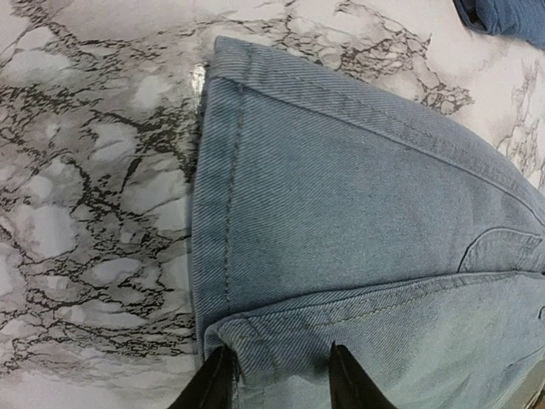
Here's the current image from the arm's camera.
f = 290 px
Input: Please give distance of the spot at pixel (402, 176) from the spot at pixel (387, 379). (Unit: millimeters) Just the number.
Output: 117
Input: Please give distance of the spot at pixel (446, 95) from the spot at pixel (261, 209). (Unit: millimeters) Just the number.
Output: 138
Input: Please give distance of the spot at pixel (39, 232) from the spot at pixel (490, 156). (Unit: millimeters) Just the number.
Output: 258
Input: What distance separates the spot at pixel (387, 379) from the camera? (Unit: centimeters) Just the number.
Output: 14.1
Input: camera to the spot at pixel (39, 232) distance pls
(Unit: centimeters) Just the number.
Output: 8.9
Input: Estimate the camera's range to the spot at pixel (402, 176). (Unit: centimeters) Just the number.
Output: 13.7
